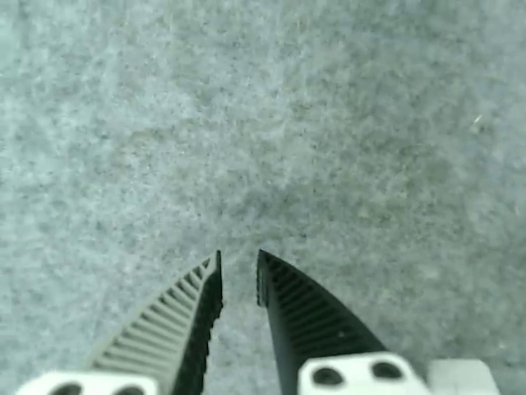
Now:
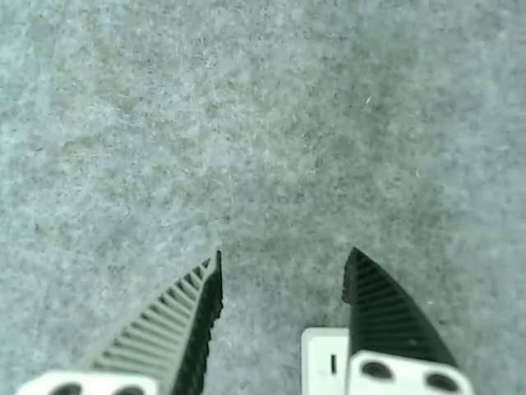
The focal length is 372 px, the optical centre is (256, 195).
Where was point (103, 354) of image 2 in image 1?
on the gripper
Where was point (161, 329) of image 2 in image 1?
on the gripper
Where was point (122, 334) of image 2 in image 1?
on the gripper
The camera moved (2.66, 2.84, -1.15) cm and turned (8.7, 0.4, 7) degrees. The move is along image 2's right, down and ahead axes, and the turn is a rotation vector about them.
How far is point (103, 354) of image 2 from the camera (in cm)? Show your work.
Same point in image 1: it moves with the camera, so can't triangulate
Estimated depth ≈ 8.3 cm
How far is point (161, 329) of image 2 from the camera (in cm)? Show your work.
Same point in image 1: it moves with the camera, so can't triangulate
Estimated depth ≈ 9.0 cm
